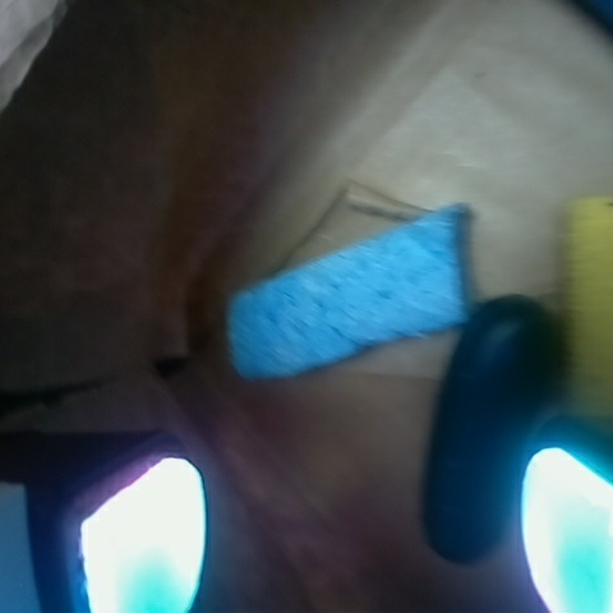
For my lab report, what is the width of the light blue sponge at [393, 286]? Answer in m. I'd estimate 0.024 metres.
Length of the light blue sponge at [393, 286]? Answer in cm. It comes to about 6.4 centimetres.
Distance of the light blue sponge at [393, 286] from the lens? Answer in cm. The light blue sponge at [393, 286] sits about 10.1 centimetres away.
